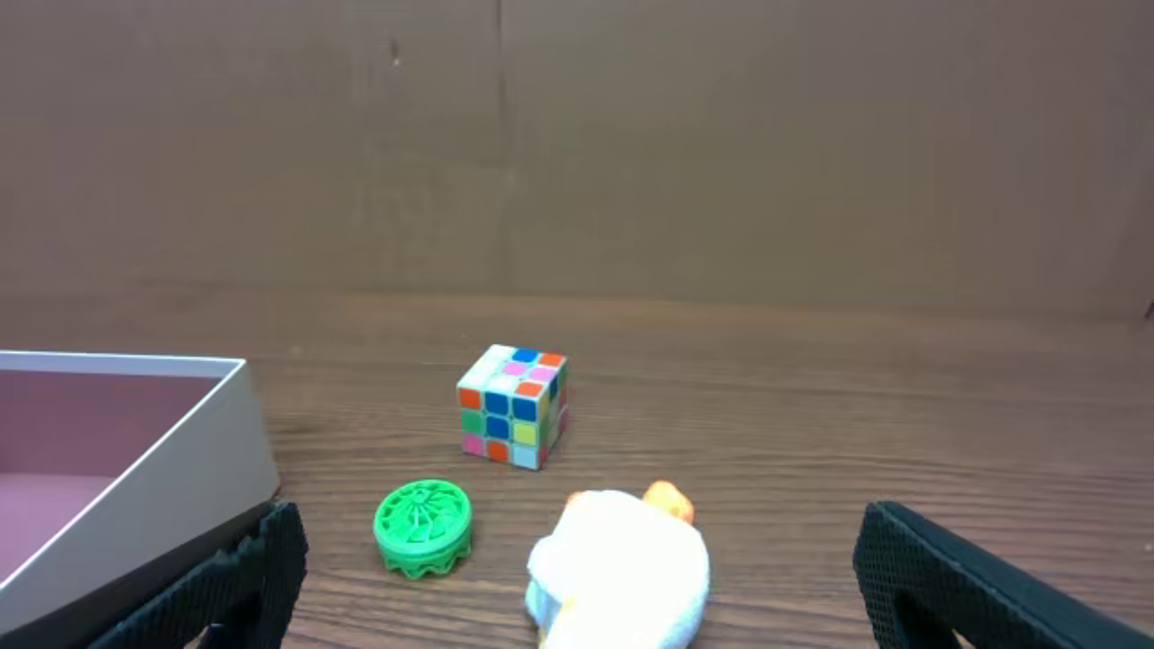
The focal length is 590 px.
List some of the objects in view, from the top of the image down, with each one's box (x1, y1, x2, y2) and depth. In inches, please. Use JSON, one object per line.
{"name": "rubik's cube", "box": [458, 344, 568, 471], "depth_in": 14.4}
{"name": "white box", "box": [0, 352, 278, 636], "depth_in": 14.5}
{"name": "green plastic toy", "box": [373, 480, 472, 579], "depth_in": 12.3}
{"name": "white plush toy", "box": [527, 481, 709, 649], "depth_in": 9.3}

